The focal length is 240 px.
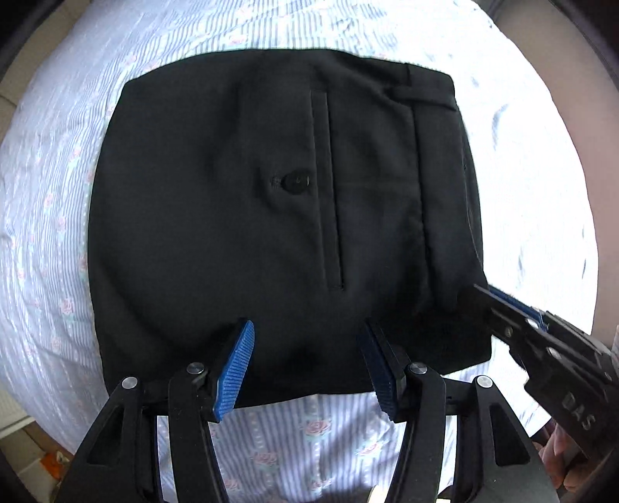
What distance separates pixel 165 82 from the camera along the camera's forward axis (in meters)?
0.128

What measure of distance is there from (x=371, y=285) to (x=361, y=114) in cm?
11.8

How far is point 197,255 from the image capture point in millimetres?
144

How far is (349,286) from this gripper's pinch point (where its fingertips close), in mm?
41

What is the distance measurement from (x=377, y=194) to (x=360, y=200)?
0.013m

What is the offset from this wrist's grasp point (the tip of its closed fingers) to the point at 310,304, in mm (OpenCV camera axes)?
(3, -8, 22)

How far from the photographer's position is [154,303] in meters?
0.140

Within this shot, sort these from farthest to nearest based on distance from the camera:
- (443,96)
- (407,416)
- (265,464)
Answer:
(265,464) → (443,96) → (407,416)

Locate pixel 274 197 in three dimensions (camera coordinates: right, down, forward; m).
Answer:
(-0.020, -0.040, 0.144)

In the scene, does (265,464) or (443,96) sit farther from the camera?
(265,464)

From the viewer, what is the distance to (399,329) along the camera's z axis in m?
0.157

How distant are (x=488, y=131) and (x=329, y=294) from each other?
247 millimetres

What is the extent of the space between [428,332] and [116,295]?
0.236m

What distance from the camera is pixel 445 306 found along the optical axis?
15.1 centimetres

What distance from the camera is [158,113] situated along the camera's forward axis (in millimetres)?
131

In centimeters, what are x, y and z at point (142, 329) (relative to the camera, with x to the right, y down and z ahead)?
(-12.1, 5.0, 14.1)

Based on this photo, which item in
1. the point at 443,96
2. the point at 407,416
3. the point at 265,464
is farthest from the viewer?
the point at 265,464

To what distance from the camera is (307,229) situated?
147mm

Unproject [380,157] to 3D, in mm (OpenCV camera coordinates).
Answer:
(49, -70, 143)

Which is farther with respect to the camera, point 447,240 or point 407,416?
point 447,240

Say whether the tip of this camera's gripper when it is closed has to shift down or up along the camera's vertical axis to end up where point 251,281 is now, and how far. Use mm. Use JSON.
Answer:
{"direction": "up", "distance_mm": 22}

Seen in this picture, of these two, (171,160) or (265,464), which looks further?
(265,464)

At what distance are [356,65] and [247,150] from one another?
0.106m

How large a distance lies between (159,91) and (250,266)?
0.166m

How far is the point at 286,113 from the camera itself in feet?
0.445

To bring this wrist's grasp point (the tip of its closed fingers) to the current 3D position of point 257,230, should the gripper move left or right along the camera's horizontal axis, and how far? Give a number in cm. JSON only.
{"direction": "left", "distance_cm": 3.0}

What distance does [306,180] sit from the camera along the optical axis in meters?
0.143
